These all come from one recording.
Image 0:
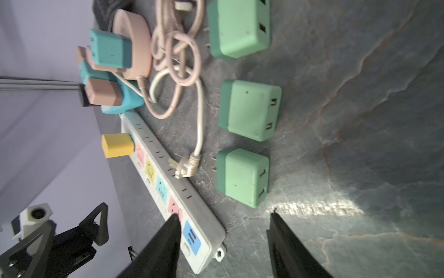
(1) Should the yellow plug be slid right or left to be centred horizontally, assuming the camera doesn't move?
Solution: right
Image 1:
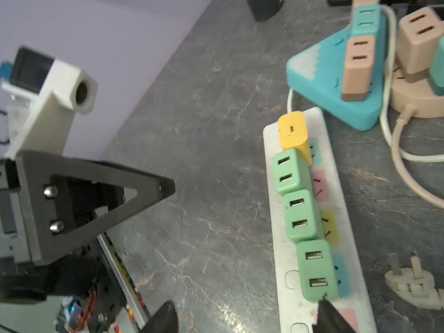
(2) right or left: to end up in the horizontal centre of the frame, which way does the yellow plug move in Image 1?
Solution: left
